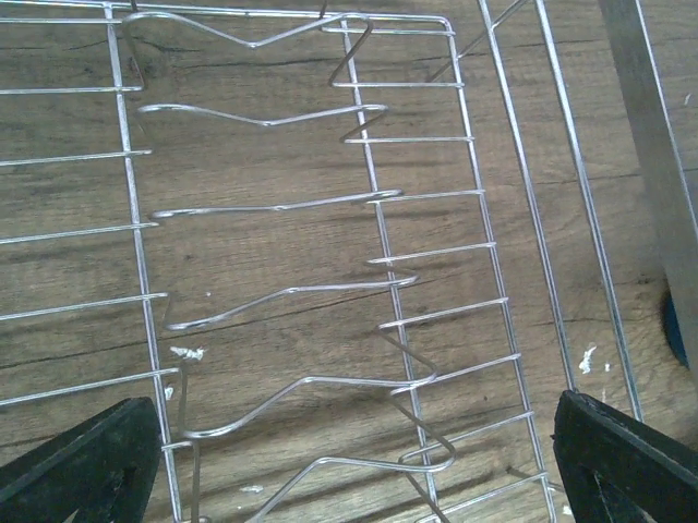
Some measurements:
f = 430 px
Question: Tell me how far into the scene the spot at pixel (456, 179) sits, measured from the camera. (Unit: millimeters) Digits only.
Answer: 257

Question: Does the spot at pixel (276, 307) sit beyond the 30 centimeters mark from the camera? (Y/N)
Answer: N

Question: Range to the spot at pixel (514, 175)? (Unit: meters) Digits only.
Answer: 0.269

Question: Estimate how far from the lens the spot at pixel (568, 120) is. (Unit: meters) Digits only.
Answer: 0.184

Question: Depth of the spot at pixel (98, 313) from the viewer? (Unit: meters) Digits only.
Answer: 0.192

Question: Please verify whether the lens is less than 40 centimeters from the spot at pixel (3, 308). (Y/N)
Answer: Y

